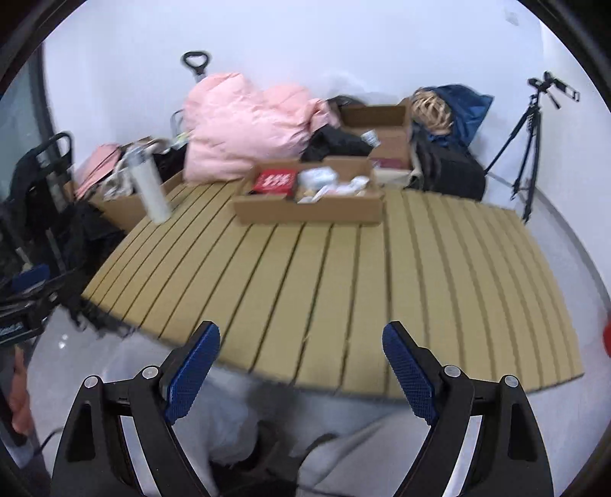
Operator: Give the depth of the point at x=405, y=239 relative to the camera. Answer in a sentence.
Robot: Looking through the camera, the point at x=405, y=239 is about 43.7 centimeters away.
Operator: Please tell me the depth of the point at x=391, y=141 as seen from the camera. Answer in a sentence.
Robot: From where the picture was taken, the point at x=391, y=141 is about 66.1 centimeters away.
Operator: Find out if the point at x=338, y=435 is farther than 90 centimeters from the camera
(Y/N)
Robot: N
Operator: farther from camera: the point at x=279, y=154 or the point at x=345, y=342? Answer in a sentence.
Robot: Ranking the point at x=279, y=154 and the point at x=345, y=342 by depth, the farther comes out as the point at x=279, y=154.
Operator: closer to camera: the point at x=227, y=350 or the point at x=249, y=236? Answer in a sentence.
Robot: Between the point at x=227, y=350 and the point at x=249, y=236, the lens is nearest to the point at x=227, y=350.
